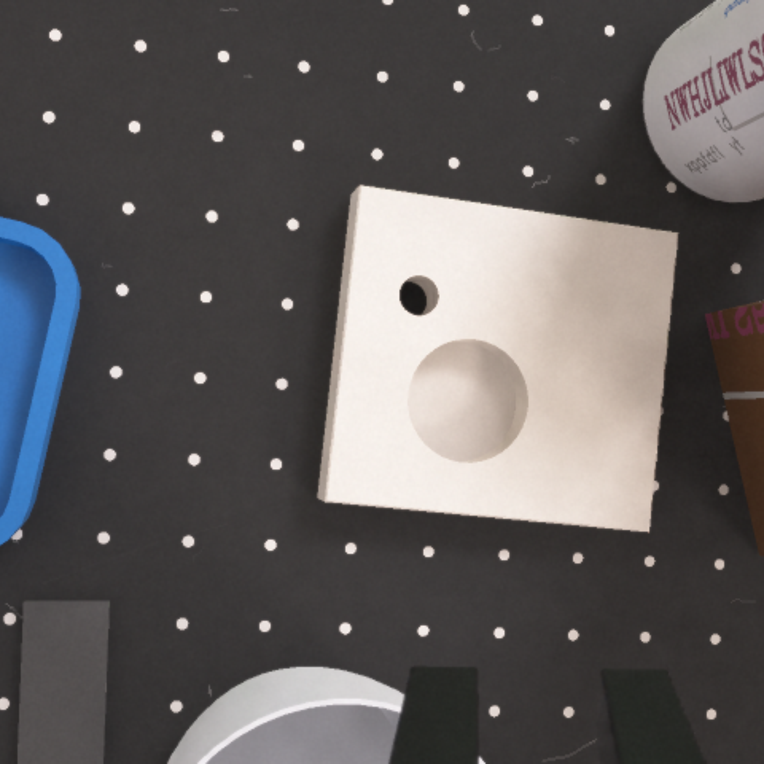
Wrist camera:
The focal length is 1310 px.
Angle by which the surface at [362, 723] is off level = 0°
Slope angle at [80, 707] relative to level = 0°
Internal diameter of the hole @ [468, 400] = 3.2 cm
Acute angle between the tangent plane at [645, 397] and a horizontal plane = 0°
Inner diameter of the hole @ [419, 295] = 1.0 cm
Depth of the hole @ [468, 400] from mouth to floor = 1.2 cm
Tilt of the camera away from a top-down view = 10°
